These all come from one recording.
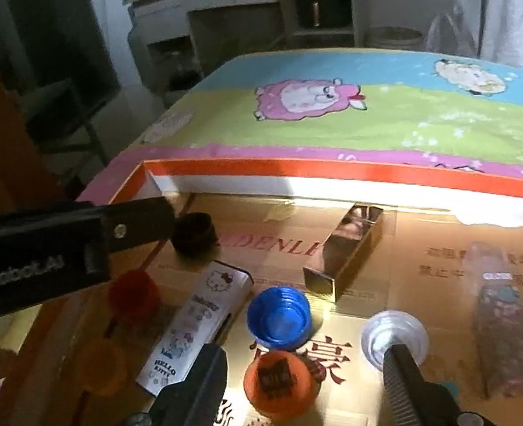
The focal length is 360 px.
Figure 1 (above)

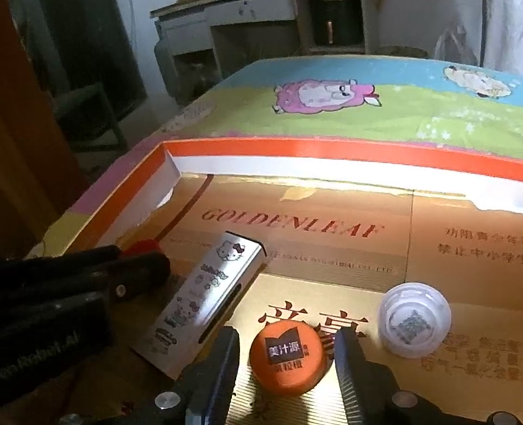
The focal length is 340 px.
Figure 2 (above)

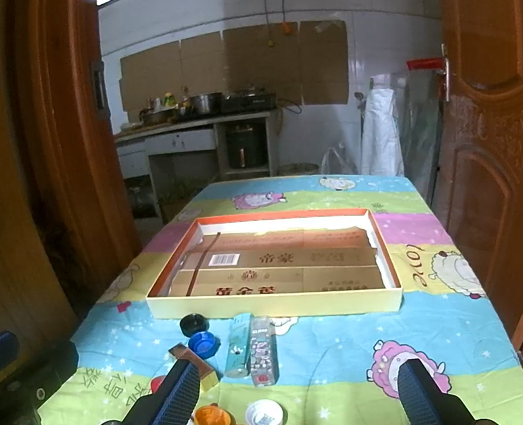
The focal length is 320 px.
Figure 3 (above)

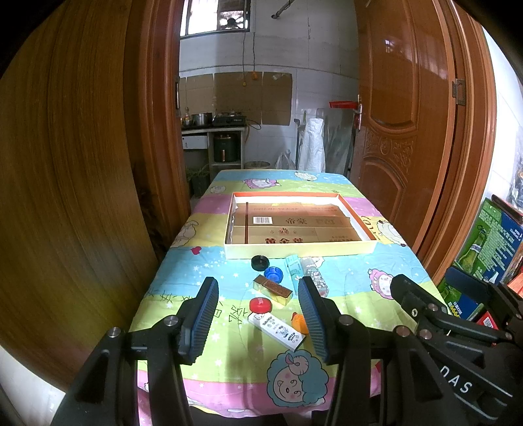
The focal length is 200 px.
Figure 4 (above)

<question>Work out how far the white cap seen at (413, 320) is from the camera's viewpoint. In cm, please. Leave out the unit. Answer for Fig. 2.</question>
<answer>11.7</answer>
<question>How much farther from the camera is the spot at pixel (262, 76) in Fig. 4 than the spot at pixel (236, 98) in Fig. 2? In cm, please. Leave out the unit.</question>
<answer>141.3</answer>
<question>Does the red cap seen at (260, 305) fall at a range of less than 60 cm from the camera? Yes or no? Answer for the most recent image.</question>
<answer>Yes</answer>
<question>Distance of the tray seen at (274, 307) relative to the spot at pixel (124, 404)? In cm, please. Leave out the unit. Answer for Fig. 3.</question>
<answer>19.2</answer>
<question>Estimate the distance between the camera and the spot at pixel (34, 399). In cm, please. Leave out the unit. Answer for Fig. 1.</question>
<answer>16.1</answer>
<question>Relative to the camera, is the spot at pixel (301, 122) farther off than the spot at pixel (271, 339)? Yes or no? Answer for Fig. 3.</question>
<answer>Yes</answer>
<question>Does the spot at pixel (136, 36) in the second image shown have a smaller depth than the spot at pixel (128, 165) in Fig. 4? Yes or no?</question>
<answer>No</answer>
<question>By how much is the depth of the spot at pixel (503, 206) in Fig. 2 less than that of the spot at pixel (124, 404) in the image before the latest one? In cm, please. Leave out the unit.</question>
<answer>8.1</answer>
